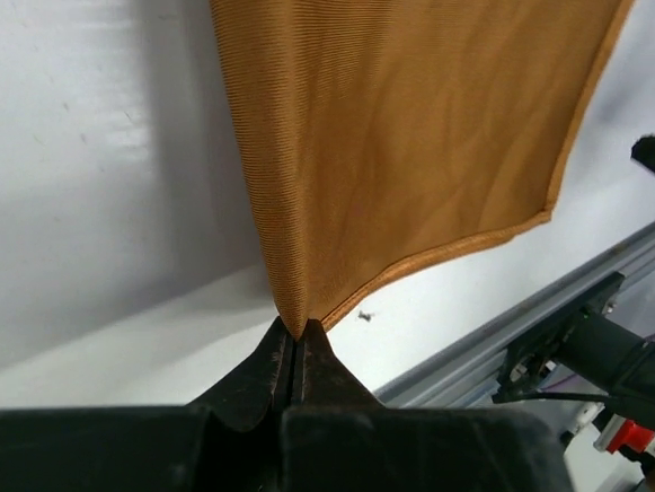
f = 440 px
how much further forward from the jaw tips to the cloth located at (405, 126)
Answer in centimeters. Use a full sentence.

The cloth located at (405, 126) lies ahead of the gripper tips, along the gripper axis, by 8.2 cm.

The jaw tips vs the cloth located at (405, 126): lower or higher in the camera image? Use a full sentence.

The jaw tips are lower in the camera image.

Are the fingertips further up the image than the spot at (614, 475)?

Yes.

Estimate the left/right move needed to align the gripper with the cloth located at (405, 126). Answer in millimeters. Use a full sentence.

The TCP must translate sideways to align with the cloth located at (405, 126), by 43 mm to the right.

